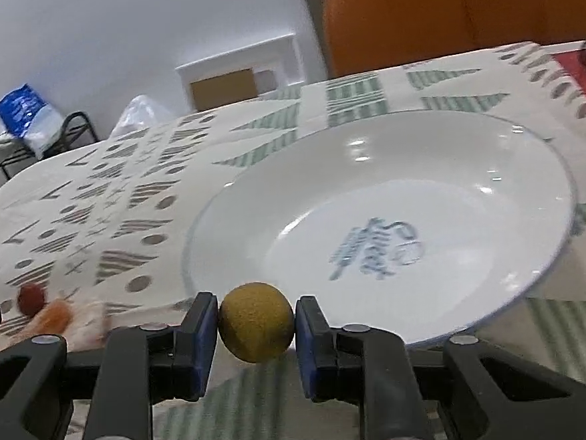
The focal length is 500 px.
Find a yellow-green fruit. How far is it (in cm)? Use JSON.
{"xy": [254, 313], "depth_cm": 12.7}
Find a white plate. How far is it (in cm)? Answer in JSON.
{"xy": [413, 223], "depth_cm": 27.8}
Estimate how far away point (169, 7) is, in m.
1.731
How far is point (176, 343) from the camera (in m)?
0.100
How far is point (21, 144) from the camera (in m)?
1.994
